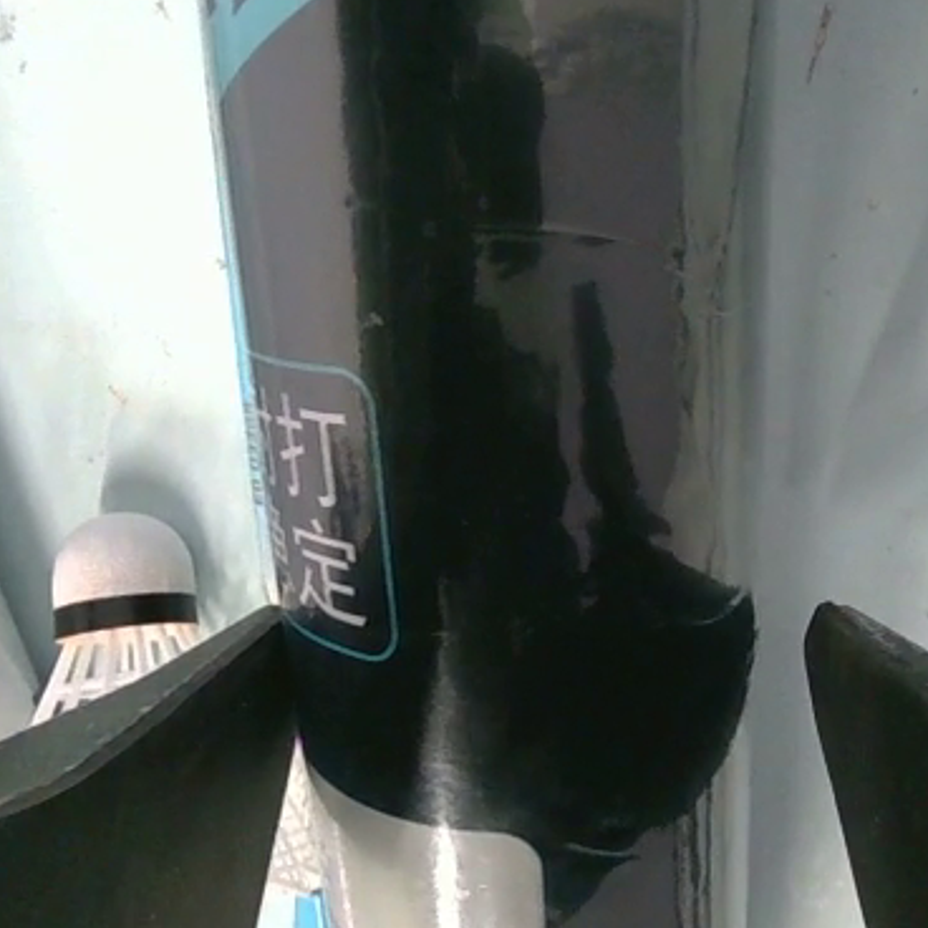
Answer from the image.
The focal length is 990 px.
(1) Counting sideways only, which of the white shuttlecock at (124, 573) or the black shuttlecock tube at (482, 99) sits farther from the right side of the frame?
Solution: the white shuttlecock
(2) To wedge a folded napkin into the gap between the white shuttlecock at (124, 573) and the black shuttlecock tube at (482, 99), which side of the black shuttlecock tube at (482, 99) should it go against, from the camera's view: right or left?
Solution: left
(3) In pixel coordinates with the origin at the top-left and y increasing downward, which has the larger y value: the black shuttlecock tube at (482, 99) or the white shuttlecock at (124, 573)?
Solution: the white shuttlecock
